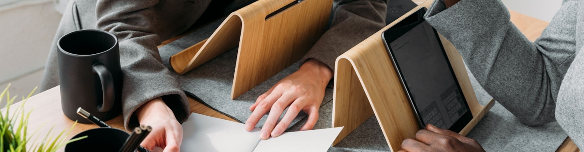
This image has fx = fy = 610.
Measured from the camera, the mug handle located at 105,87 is 81 centimetres away.
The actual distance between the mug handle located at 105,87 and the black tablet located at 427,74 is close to 45 centimetres.
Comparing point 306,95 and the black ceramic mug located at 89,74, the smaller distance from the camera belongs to the black ceramic mug located at 89,74.
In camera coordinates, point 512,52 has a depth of 90 centimetres.
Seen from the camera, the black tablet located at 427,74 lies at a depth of 89 centimetres.
